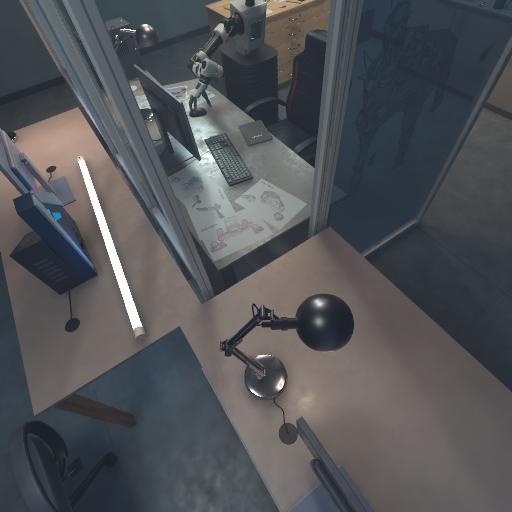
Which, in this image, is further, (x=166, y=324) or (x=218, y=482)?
(x=218, y=482)

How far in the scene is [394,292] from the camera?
120.9cm

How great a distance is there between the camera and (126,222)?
5.035 ft

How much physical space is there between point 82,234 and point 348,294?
1270 millimetres

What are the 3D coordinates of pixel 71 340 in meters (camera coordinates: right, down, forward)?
(-0.715, 0.328, 1.203)

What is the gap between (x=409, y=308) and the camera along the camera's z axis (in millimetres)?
1168

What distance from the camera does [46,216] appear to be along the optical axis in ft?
3.577

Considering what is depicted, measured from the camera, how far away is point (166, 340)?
196.0 cm

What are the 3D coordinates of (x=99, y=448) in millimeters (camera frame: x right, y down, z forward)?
(-832, 1023, 1650)

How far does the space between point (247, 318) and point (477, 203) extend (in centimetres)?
219.9

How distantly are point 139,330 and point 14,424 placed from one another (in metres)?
1.283

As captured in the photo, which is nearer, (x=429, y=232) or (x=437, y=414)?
(x=437, y=414)

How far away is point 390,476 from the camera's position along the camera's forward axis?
0.889 m

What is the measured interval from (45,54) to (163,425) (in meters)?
4.490

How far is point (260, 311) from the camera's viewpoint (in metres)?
0.633

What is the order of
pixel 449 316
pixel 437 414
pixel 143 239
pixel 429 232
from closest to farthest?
1. pixel 437 414
2. pixel 143 239
3. pixel 449 316
4. pixel 429 232

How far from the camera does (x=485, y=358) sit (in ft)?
5.742

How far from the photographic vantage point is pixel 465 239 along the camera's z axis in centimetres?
220.9

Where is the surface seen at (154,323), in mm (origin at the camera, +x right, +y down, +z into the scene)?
(-398, 264, 1216)

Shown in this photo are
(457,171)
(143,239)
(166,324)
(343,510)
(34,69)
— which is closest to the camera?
(343,510)

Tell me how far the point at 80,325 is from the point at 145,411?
77.8cm

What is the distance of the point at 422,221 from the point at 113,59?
7.629 ft

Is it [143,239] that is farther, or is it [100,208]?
[100,208]
